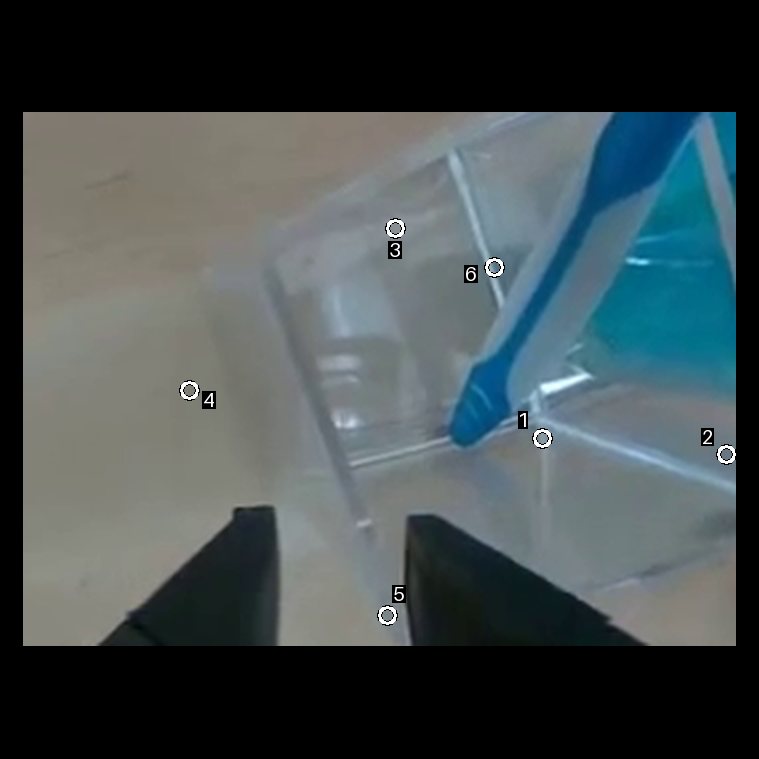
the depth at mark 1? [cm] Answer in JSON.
{"answer_cm": 20.0}
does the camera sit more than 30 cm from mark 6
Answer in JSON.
{"answer": false}
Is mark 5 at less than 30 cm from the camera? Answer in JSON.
{"answer": true}
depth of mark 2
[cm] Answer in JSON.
{"answer_cm": 21.3}
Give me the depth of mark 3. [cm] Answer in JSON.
{"answer_cm": 18.5}
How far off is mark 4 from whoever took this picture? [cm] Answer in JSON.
{"answer_cm": 17.6}
